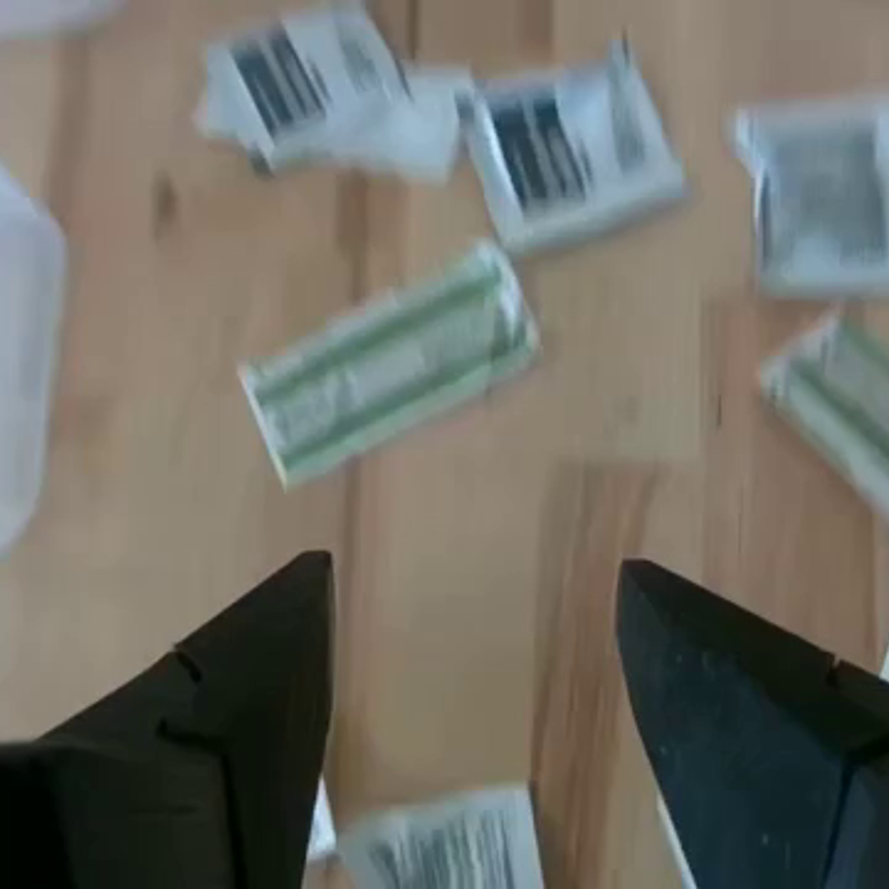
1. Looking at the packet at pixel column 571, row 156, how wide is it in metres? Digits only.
0.055
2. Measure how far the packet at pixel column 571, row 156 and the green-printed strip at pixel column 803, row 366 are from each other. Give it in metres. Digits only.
0.091
